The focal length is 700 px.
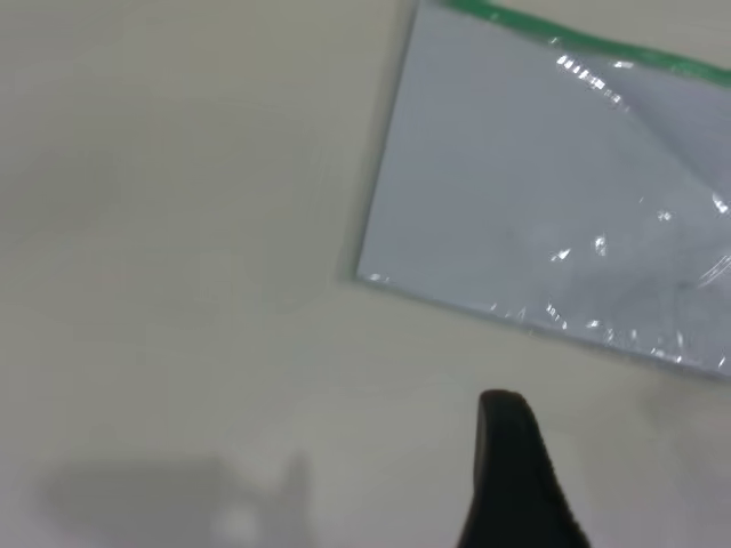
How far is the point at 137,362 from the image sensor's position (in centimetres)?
40.8

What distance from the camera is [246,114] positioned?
463 mm

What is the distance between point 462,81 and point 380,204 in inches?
4.27

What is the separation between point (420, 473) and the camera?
0.429 meters

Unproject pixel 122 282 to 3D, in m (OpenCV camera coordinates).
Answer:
(-0.149, 0.000, 0.418)

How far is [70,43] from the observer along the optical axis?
449 millimetres

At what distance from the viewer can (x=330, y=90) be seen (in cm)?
48.0

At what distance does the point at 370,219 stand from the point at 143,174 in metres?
0.145

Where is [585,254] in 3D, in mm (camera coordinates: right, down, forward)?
(144, -19, 477)

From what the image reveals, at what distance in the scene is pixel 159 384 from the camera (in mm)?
407

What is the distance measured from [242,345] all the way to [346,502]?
0.368ft

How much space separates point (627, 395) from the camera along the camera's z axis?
0.471 metres

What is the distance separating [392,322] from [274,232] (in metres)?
0.095

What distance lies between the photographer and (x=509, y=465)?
96 millimetres

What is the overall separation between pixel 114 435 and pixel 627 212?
0.359 m

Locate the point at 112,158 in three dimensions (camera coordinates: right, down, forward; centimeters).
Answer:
(-16.1, -7.7, 43.6)

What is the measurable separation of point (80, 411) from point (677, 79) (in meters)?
0.461

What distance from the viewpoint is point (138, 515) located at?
0.386 m
